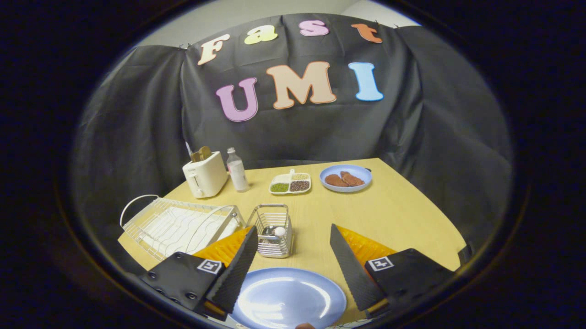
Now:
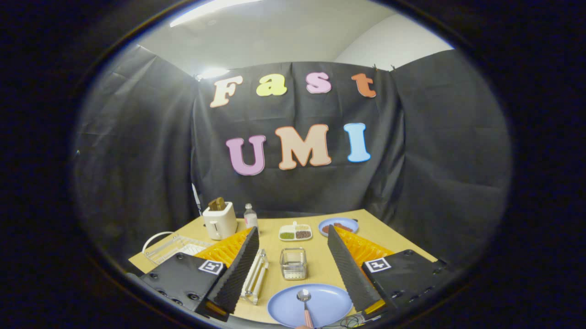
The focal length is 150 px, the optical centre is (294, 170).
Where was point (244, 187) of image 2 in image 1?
[238, 136]
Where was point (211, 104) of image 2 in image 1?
[199, 62]
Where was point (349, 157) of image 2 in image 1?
[358, 95]
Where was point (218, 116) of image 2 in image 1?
[207, 70]
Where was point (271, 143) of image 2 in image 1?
[263, 83]
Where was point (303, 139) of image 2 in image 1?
[300, 75]
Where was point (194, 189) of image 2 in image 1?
[189, 147]
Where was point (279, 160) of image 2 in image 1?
[273, 100]
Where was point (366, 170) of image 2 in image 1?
[379, 111]
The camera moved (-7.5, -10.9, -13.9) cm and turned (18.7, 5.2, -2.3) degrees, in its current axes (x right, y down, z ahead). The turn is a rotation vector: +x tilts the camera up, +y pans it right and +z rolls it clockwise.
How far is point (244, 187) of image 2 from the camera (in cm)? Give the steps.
In image 1: (238, 136)
Lens distortion: too large to triangulate
Depth by eye ≈ 100.0 cm
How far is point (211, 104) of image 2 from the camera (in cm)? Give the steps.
In image 1: (199, 62)
Lens distortion: too large to triangulate
Depth by eye ≈ 98.1 cm
